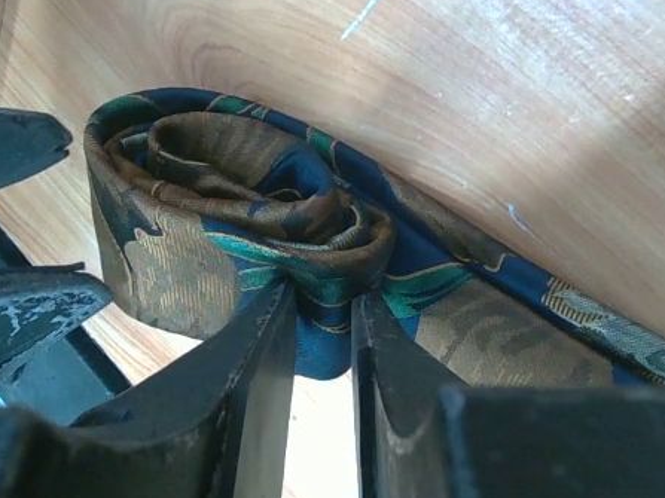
Question: What's the z-distance of point (x=70, y=165) from the camera, in cm? No need to be exact.
Answer: approx. 24 cm

Question: Of the small roll at (x=214, y=201) and point (x=14, y=92), is the latter farther from the camera? Return a boolean.
Answer: true

Question: Could you check which is nearer to the camera, point (x=225, y=133) or point (x=643, y=333)?
Answer: point (x=643, y=333)

